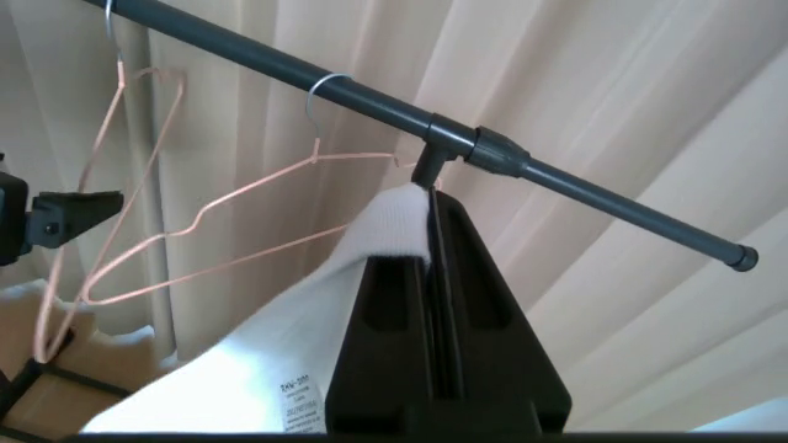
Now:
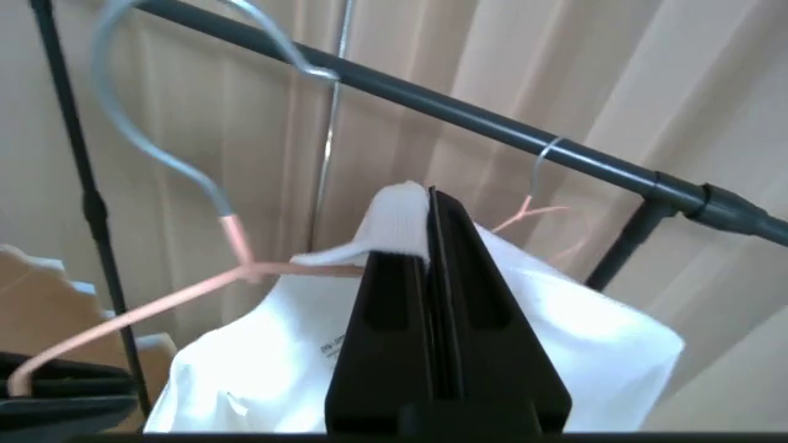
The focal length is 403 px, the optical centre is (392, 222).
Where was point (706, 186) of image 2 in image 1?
[479, 129]
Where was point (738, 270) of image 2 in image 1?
[567, 207]
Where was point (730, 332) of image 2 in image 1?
[564, 263]
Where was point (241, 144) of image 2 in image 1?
[57, 78]
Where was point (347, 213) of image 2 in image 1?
[197, 158]
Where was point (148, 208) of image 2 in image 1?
out of view
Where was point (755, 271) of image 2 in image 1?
[580, 207]
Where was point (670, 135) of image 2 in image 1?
[505, 76]
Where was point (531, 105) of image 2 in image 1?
[372, 40]
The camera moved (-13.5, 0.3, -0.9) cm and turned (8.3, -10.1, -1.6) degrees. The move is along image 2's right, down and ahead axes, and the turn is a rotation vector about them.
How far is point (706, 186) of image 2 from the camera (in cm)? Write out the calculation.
Same point in image 1: (479, 129)
Lens distortion: small
With the camera's turn undone = (479, 129) rotated by (-8.3, 10.1, 1.6) degrees = (556, 189)
Shift in x = 556 - 706 = -150 px
Pixels from centre = 556 - 392 = 164 px
Depth = (focal length * move right - pixels from centre * move ahead) / shift = (403 * (-13.5) - 164 * (-0.9)) / (-150) = (-5440.5 - (-147.6)) / (-150) = -5292.9 / (-150) = 35.3 cm
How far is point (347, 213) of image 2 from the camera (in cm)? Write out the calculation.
Same point in image 1: (197, 158)
Lens distortion: small
With the camera's turn undone = (197, 158) rotated by (-8.3, 10.1, 1.6) degrees = (281, 215)
Shift in x = 281 - 347 = -66 px
Pixels from centre = 281 - 392 = -111 px
Depth = (focal length * move right - pixels from centre * move ahead) / shift = (403 * (-13.5) - (-111) * (-0.9)) / (-66) = (-5440.5 - 99.9) / (-66) = -5540.4 / (-66) = 83.9 cm
